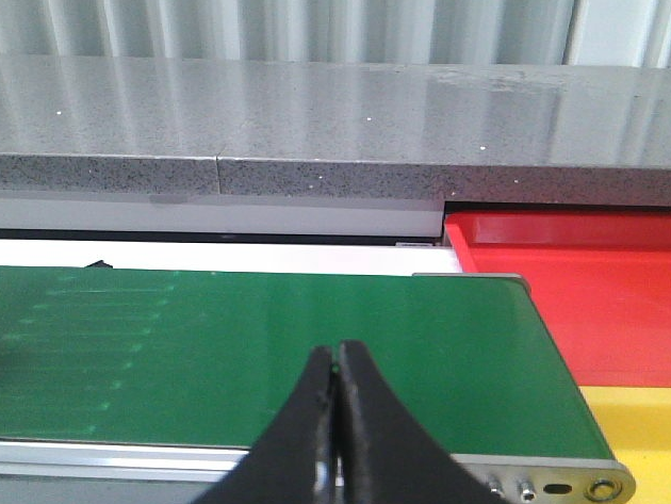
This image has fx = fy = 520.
Input: Estimate the distance between the camera and the red tray at pixel [581, 287]. A rough figure will do. Tell me briefly.
Output: Its depth is about 48 centimeters.
Input: Depth order question: does the belt at pixel [209, 339] come after the surface at [385, 470] going away from the camera?
Output: yes
Input: What's the distance to the surface at [487, 370] from the camera position? A rough figure will do. Tell me briefly.
Output: Roughly 28 centimeters.
